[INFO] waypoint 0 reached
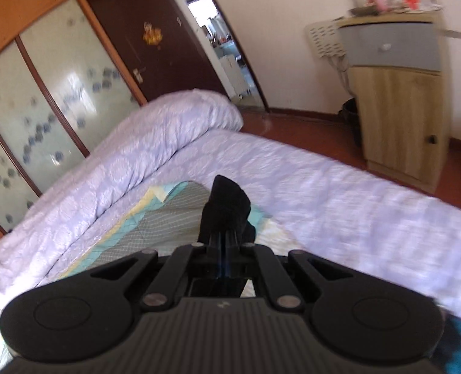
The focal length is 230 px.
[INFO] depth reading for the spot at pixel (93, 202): 0.744 m.
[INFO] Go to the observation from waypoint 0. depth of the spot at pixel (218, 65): 2.283 m.
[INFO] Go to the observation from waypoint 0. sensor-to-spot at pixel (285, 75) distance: 1.431 m.
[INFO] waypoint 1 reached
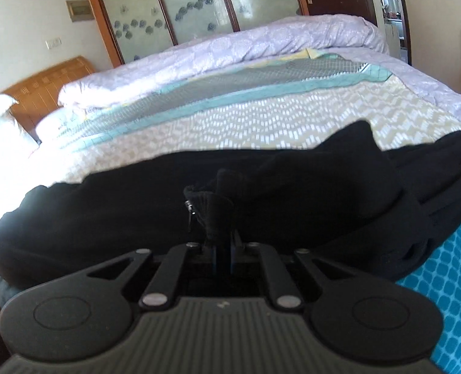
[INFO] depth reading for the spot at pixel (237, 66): 0.790 m.
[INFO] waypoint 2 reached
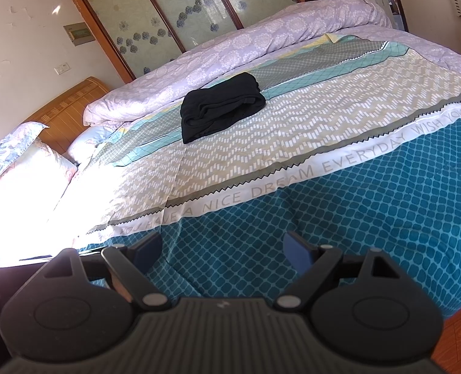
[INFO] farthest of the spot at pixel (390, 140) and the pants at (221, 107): The pants at (221, 107).
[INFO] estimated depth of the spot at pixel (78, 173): 0.876 m.
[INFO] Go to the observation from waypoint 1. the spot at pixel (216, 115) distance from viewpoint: 0.420 m.
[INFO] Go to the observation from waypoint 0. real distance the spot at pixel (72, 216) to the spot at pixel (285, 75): 1.517 m.
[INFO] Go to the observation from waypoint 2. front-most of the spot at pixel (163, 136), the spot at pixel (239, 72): The spot at pixel (163, 136).
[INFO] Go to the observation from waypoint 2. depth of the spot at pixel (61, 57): 1.290 m.
